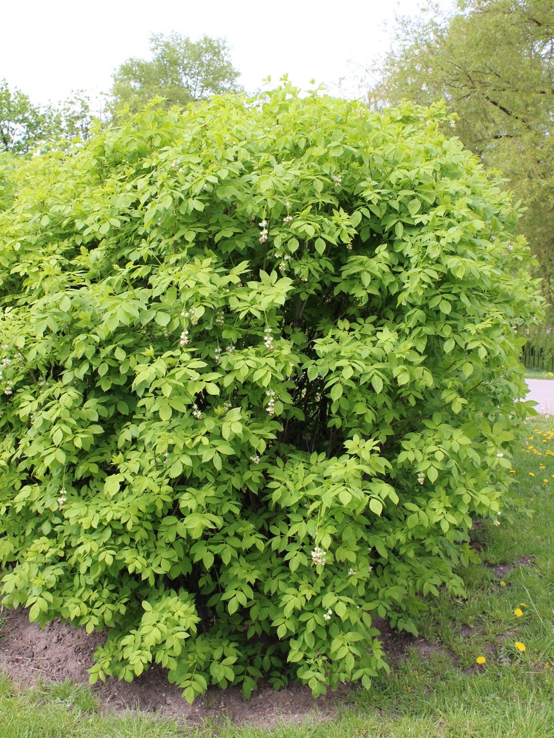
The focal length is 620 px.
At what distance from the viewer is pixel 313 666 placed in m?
2.64

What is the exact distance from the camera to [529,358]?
21.8m

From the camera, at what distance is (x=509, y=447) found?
3.75 metres

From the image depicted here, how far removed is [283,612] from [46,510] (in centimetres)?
124

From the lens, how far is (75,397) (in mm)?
2723

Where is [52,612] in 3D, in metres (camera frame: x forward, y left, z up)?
(2.85, 1.03, -1.11)

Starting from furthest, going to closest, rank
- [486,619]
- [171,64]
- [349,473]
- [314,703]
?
[171,64] → [486,619] → [314,703] → [349,473]

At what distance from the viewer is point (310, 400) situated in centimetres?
328

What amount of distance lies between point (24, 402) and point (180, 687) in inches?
58.9

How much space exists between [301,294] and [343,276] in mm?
209

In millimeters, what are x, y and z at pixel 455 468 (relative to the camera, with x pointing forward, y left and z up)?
(2576, -737, -412)

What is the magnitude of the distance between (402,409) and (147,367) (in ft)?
3.82

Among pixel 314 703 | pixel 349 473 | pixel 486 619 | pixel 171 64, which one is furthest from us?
pixel 171 64

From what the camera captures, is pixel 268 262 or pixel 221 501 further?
pixel 268 262

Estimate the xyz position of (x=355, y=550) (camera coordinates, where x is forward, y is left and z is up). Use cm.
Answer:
(265, -34, -77)

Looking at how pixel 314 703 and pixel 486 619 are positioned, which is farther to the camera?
pixel 486 619

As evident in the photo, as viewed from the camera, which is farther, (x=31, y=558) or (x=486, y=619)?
(x=486, y=619)

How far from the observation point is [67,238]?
11.3 ft

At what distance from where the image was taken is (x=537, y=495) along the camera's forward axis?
16.4 ft

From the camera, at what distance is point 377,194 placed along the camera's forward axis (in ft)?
9.16

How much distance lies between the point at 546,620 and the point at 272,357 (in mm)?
2139

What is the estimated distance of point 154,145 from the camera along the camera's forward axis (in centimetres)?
316

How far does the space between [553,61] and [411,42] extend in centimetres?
388
